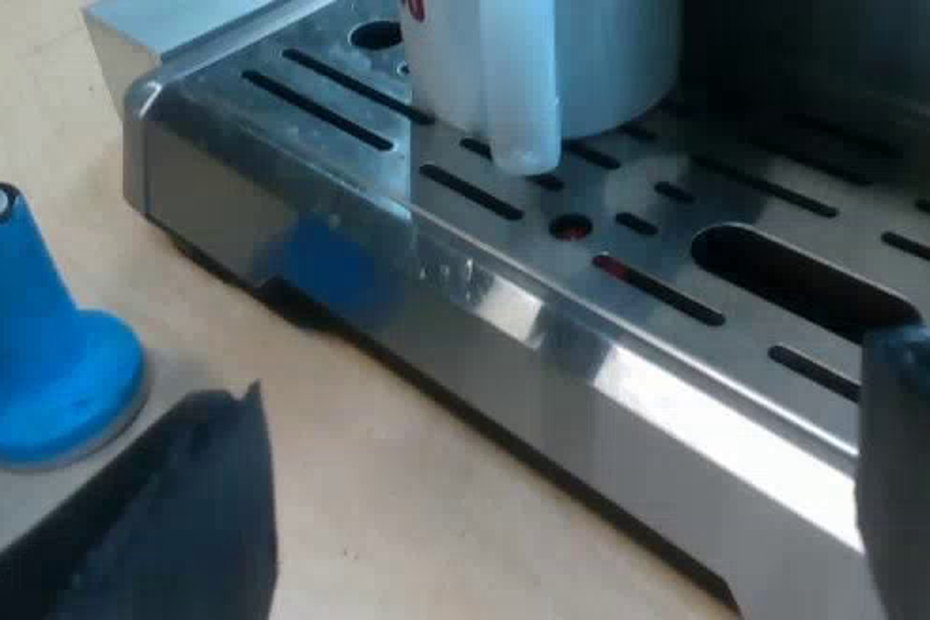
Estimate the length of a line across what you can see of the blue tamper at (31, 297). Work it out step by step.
True size ≈ 7.3 cm
Edge pixels: (13, 188), (60, 462)
Size in pixels = √((60 - 13)² + (462 - 188)²) = 278 px
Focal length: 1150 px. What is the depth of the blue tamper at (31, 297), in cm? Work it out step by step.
Distance = focal length × true size / size in pixels = 1150 × 7.3 / 278 = 30.2 cm
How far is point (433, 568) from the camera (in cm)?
27.5
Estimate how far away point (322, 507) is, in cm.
29.1
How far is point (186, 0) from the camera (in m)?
0.406
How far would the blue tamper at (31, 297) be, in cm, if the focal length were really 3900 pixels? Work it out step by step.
Distance = focal length × true size / size in pixels = 3900 × 7.3 / 278 = 102.4 cm
